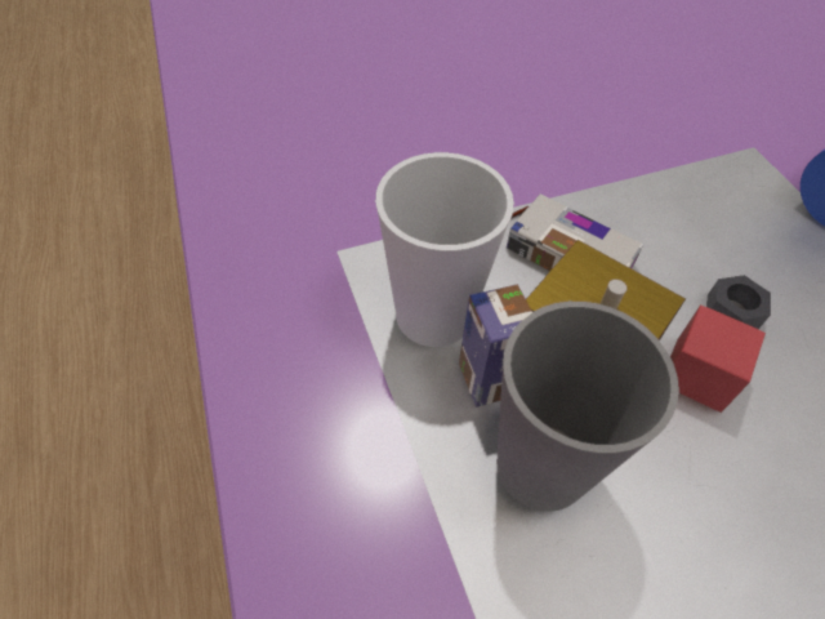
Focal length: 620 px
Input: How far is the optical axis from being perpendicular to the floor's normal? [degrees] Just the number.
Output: 54
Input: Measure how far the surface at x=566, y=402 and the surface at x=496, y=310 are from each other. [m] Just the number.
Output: 0.064
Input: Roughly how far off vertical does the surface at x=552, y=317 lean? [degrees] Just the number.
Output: 7
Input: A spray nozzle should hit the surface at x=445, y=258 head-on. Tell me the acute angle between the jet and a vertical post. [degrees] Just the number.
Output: 84
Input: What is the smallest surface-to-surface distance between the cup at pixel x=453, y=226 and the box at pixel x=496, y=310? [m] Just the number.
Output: 0.007
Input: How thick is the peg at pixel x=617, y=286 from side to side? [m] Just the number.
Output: 0.009
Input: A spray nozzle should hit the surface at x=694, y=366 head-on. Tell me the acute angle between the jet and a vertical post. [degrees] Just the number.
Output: 90
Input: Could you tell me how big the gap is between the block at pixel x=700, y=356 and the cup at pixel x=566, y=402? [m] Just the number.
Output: 0.062
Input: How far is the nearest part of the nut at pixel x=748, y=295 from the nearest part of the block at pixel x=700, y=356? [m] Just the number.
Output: 0.021
